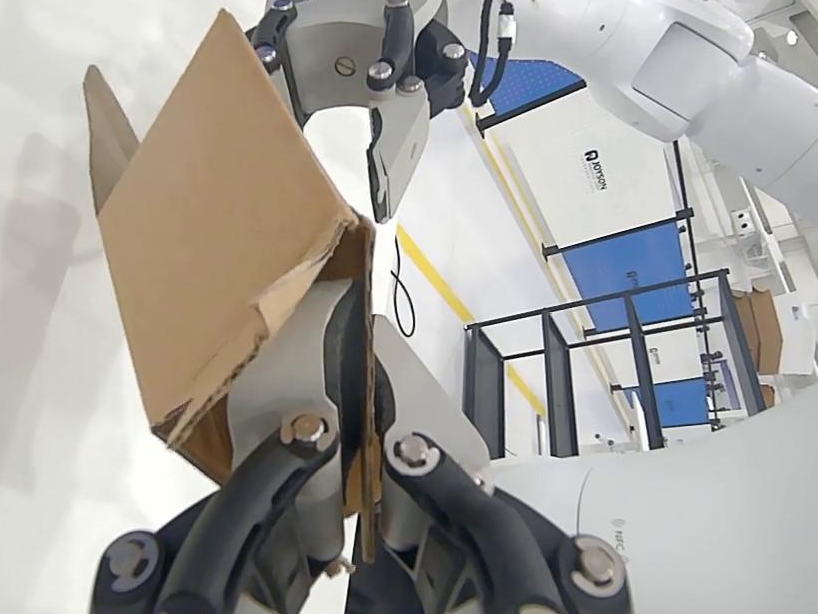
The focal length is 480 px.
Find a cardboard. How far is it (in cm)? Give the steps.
Location: (757, 308)
Endpoints: (751, 291), (777, 373)
Size in the image = √((777 - 751)² + (373 - 291)²) = 86 px
Real size ≈ 29.0 cm
Depth = focal length × real size / size in the image = 480 × 29.0 / 86 = 161.9 cm
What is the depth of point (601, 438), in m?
3.583
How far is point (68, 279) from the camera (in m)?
0.255
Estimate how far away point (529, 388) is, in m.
2.841
